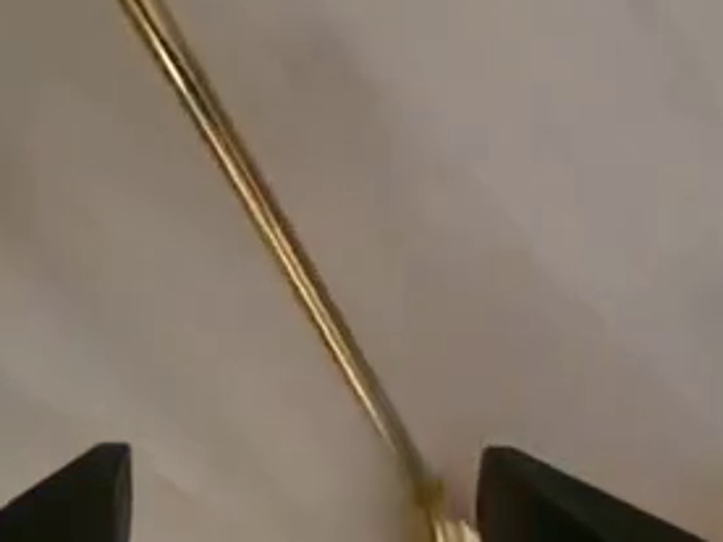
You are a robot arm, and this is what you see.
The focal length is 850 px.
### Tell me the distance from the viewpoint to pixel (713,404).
21.2 cm

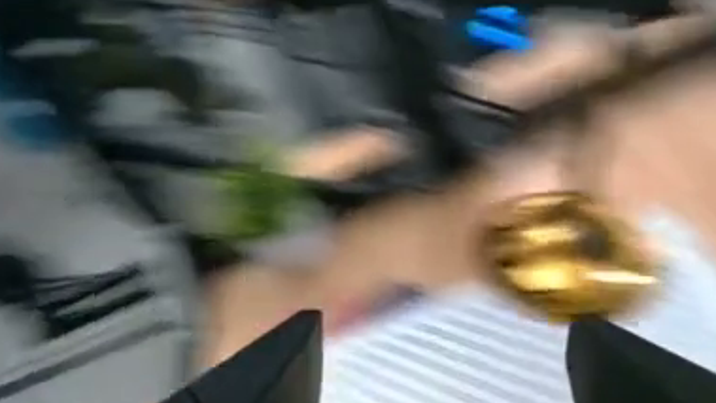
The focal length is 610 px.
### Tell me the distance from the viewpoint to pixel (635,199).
62.5 cm

